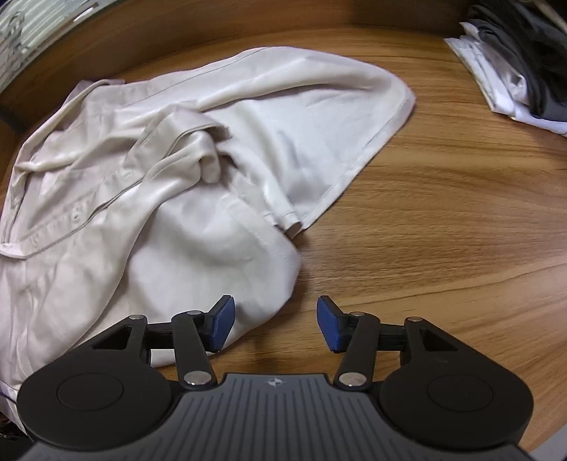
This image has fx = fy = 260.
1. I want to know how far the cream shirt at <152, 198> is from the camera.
19.7 cm
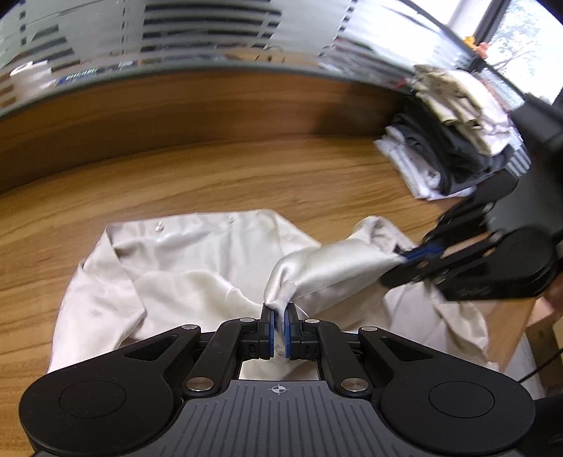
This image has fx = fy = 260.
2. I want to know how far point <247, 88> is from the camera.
34.3 cm
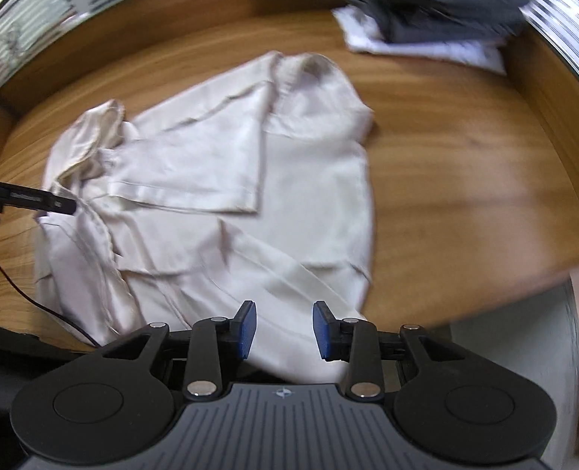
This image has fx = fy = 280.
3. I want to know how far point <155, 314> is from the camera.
24.9 cm
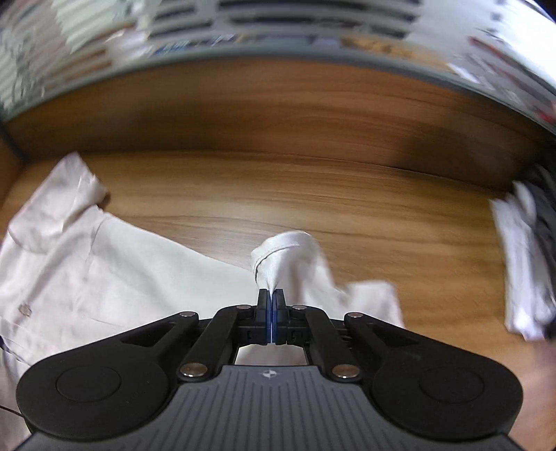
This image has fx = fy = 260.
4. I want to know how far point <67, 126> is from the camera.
31.3 cm
